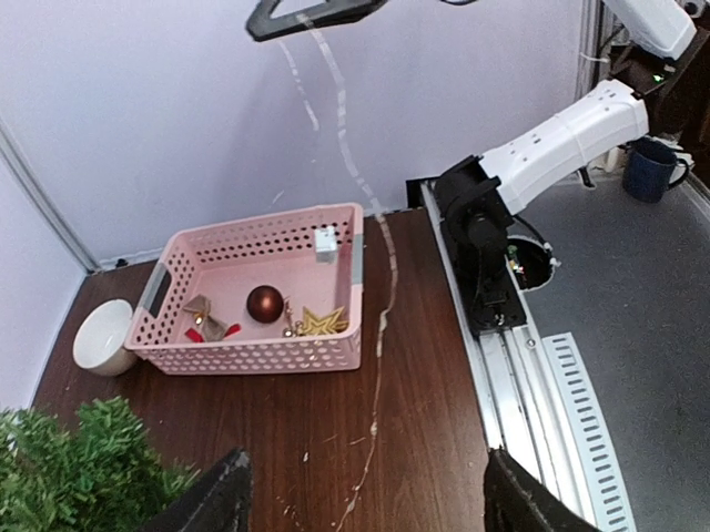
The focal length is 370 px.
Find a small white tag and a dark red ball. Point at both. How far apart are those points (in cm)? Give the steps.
Small white tag: at (326, 243), depth ≈ 52.2 cm
Dark red ball: at (264, 302), depth ≈ 44.9 cm
Difference across the image ≈ 10.5 cm
Depth difference = 52.2 − 44.9 = 7.3 cm
Straight-line distance = √(difference across the image² + depth difference²) = √(10.5² + 7.3²) = 12.8 cm
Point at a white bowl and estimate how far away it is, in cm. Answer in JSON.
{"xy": [100, 340], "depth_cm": 46.4}
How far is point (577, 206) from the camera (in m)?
0.522
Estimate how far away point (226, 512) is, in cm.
7.5
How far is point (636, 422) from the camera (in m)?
0.299
